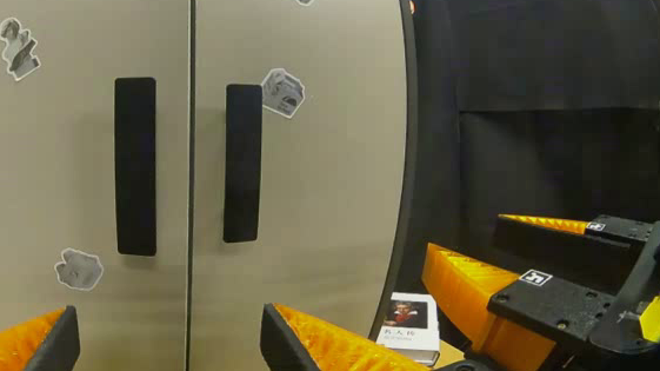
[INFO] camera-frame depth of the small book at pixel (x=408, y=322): 0.584 m
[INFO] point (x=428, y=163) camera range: 1.200 m
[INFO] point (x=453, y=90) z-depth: 1.234 m
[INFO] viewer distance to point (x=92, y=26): 0.220 m
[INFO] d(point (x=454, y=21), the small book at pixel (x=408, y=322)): 1.116 m
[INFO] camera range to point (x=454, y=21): 1.192 m
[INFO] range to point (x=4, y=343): 0.083 m
